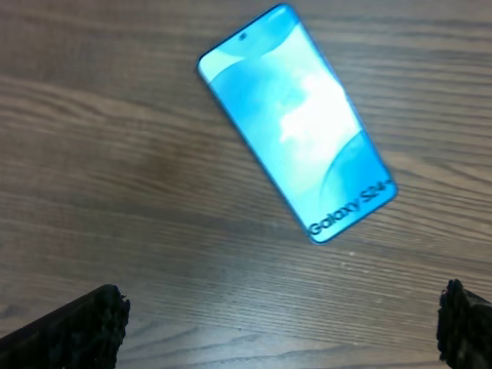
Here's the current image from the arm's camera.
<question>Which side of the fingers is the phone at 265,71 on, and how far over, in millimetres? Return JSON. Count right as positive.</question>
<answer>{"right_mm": -13}</answer>
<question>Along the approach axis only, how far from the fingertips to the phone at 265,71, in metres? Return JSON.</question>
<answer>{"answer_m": 0.163}</answer>
